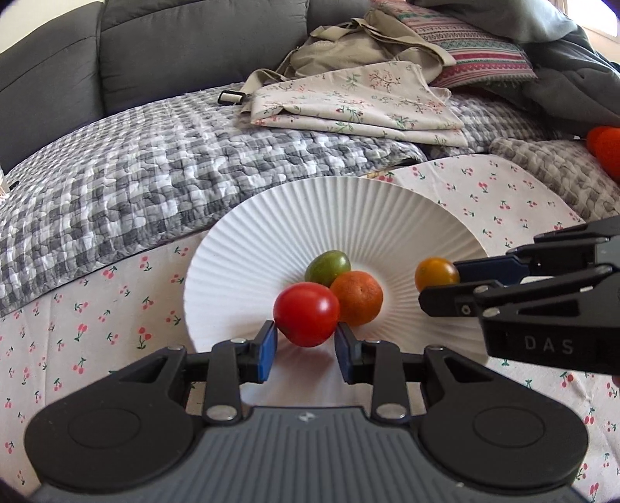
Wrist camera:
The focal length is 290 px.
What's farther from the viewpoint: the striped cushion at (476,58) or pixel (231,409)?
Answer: the striped cushion at (476,58)
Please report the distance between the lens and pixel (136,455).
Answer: 4.0 cm
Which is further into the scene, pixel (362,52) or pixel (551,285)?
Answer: pixel (362,52)
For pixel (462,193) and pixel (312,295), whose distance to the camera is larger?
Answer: pixel (462,193)
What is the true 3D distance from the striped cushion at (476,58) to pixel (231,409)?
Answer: 66.9 cm
